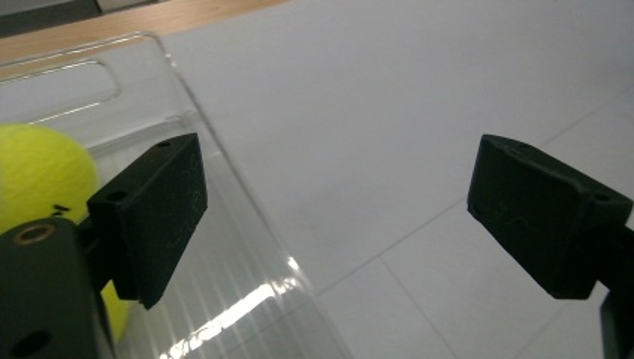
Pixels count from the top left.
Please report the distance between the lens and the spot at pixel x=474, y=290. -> 20.9 centimeters
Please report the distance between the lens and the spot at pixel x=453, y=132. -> 28.5 centimeters
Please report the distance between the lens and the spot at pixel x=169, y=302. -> 18.7 centimeters
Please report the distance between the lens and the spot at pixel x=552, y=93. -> 32.8 centimeters
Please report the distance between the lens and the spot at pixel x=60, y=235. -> 6.3 centimeters
